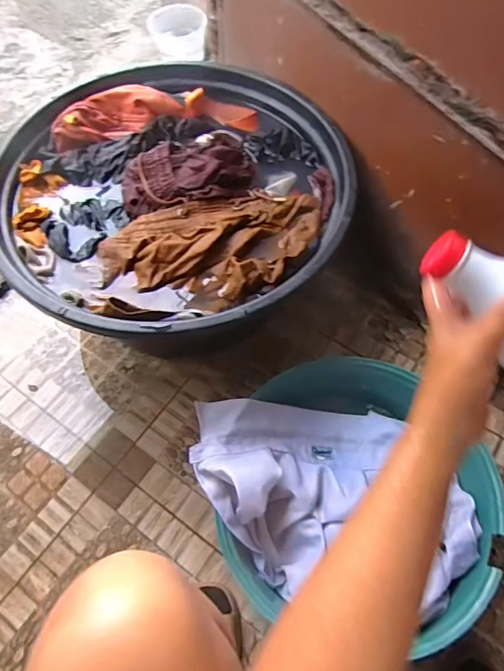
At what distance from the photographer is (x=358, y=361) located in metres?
0.683

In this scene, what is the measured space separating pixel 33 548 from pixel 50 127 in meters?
0.670

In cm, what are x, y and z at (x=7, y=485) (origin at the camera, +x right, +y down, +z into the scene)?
(-38.4, 23.5, 69.8)

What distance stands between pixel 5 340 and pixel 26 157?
0.328 metres

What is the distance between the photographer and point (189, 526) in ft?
2.223

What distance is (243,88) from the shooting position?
82.3 centimetres

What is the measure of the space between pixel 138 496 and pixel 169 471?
6.0 centimetres

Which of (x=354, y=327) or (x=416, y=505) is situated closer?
(x=416, y=505)

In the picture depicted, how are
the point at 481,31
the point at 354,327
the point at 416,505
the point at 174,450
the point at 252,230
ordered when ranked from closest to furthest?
the point at 416,505, the point at 481,31, the point at 252,230, the point at 174,450, the point at 354,327

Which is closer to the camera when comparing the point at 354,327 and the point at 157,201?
the point at 157,201

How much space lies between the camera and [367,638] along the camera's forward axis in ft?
0.786

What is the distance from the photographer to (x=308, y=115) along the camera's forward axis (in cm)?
76.0

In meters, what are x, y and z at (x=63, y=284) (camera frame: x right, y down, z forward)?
(-0.272, -0.073, 0.639)

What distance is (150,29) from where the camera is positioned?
1.128 m

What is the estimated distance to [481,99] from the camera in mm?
503

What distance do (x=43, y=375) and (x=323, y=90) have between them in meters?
0.687

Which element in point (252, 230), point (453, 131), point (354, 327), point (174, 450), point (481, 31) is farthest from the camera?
point (354, 327)

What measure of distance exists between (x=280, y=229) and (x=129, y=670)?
57.8cm

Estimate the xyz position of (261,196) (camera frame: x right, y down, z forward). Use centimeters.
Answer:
(1.5, -22.2, 71.0)

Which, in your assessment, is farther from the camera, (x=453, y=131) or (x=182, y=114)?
(x=182, y=114)

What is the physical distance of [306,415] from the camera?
27.19 inches

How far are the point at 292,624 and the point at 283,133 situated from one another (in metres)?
0.721

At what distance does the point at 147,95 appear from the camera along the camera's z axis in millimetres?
768
